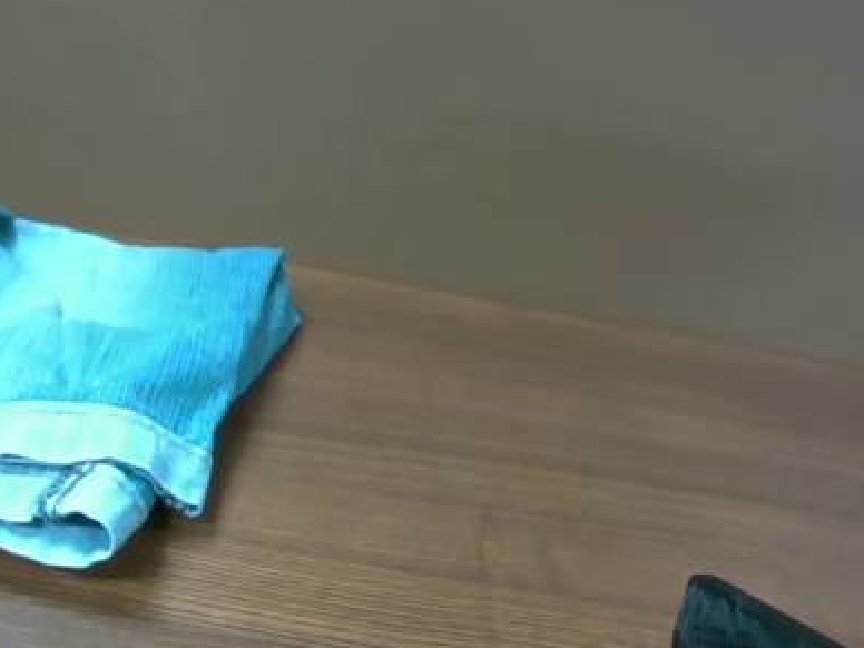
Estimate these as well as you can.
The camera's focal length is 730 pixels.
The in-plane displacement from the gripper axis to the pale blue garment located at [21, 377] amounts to 0.154 metres to the left and 0.095 metres down.
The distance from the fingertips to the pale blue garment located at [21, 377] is 0.305 metres.
